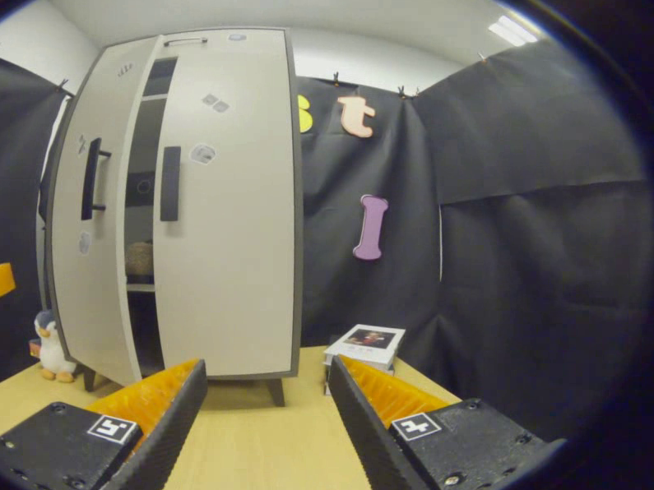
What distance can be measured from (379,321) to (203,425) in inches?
37.17

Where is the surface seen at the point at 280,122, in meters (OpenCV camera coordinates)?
(-0.079, -0.278, 0.469)

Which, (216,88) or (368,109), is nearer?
(216,88)

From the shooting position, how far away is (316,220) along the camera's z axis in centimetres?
111.4

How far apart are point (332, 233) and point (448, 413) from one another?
106.1cm

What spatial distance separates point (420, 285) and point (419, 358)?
0.44 meters

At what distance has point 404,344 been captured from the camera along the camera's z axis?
1.20 meters

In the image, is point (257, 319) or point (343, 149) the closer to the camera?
point (257, 319)

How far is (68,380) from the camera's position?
0.32m

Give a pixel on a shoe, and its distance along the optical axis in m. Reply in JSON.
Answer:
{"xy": [138, 258], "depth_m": 0.382}

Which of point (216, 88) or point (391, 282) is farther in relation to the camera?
point (391, 282)

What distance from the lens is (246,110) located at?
444 millimetres

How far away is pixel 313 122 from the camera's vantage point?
1.15 meters

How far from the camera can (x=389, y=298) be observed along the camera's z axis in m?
1.18

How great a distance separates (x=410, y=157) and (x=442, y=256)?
556 mm

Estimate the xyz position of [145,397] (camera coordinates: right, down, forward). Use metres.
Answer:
(-0.076, 0.078, 0.077)

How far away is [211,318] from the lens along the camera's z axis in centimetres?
41.7

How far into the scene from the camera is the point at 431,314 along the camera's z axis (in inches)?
47.67
